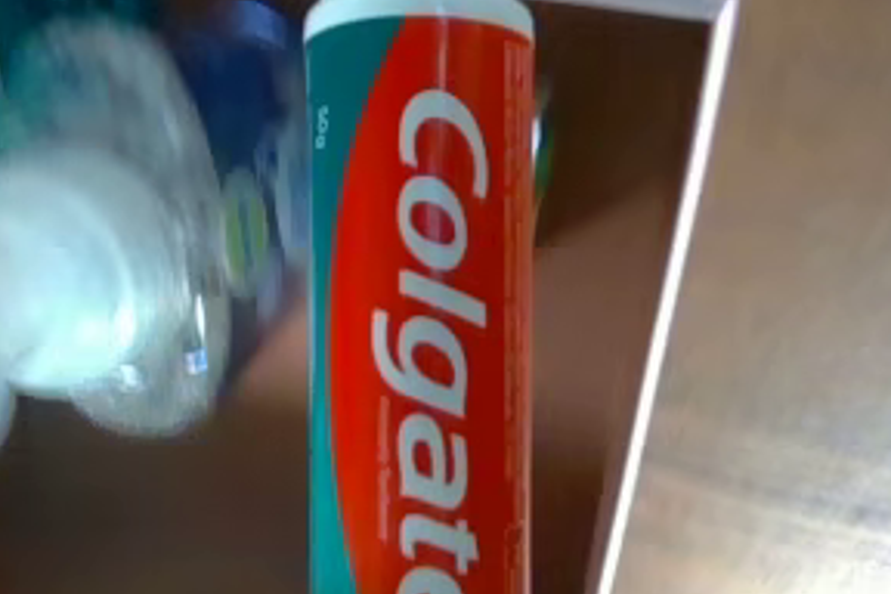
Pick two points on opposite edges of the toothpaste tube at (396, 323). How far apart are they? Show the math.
Physical size ≈ 1.7 cm
Edge pixels: (314, 323), (527, 323)
Size in the image = 527 - 314 = 213 px
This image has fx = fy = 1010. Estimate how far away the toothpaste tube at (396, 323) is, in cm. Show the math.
Depth = focal length · physical size / size in the image = 1010 · 1.7 / 213 = 8.1 cm
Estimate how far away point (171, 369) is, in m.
0.195
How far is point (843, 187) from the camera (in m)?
0.251
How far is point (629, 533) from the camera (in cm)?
29.8
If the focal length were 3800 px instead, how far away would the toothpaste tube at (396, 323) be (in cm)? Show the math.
Depth = focal length · physical size / size in the image = 3800 · 1.7 / 213 = 30.3 cm
